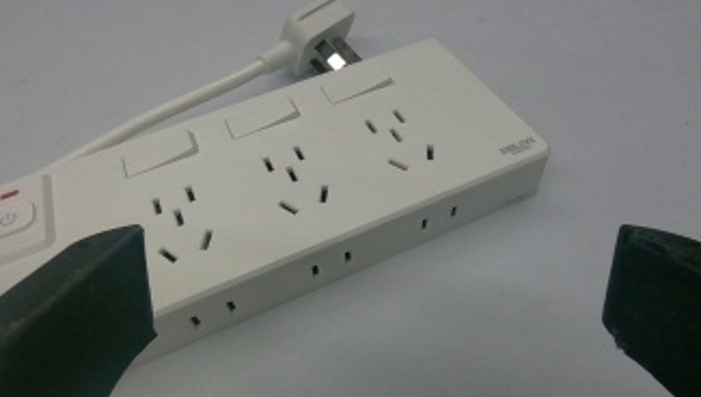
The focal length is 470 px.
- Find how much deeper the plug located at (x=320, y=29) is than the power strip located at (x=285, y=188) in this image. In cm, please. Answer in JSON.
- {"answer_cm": 5.5}
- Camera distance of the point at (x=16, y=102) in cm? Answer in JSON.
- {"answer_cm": 25.7}
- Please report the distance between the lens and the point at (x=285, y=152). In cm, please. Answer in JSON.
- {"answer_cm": 18.4}
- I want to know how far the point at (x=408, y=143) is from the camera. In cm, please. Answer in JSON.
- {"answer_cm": 18.3}
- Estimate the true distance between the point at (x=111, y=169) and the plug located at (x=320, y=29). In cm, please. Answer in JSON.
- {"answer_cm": 11.6}
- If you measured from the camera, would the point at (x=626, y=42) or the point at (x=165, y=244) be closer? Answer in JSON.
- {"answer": "point at (x=165, y=244)"}
